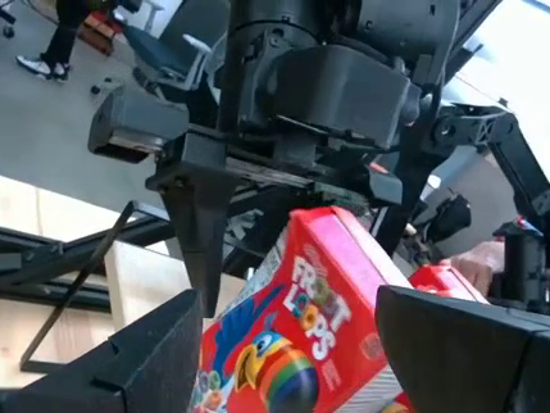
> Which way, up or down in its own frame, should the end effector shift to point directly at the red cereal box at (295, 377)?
down
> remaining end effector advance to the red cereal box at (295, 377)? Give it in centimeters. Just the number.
4.6
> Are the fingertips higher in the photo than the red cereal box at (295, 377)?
yes
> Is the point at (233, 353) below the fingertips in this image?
yes
